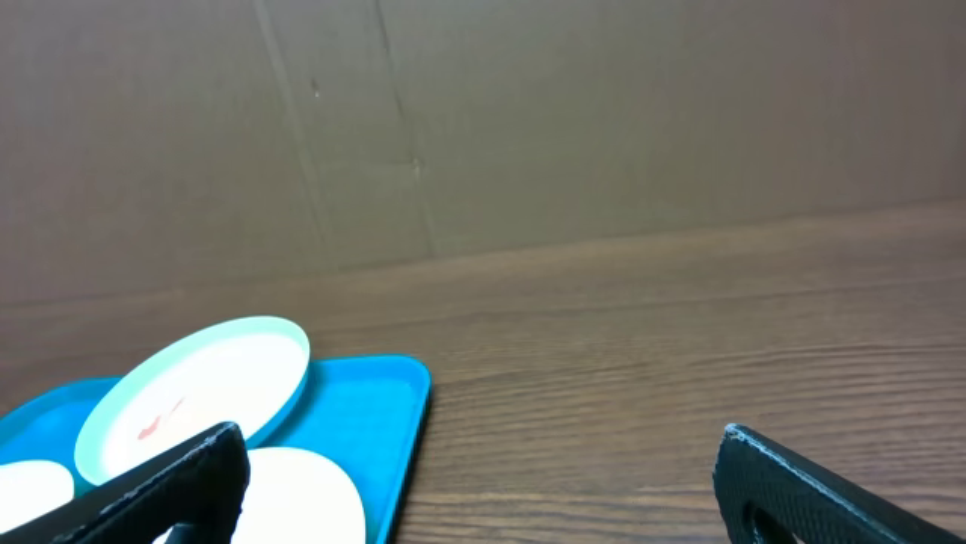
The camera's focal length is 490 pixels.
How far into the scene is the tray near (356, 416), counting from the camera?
Depth: 39.1 cm.
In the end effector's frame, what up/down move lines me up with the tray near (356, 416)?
The gripper's vertical error to the tray near (356, 416), expressed in its own frame, is 19.7 cm down.
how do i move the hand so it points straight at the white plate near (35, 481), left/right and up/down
The move is 33.6 cm left and 22.6 cm down.
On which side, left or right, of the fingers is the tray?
My answer: left.
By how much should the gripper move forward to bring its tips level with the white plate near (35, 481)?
19.3 cm.
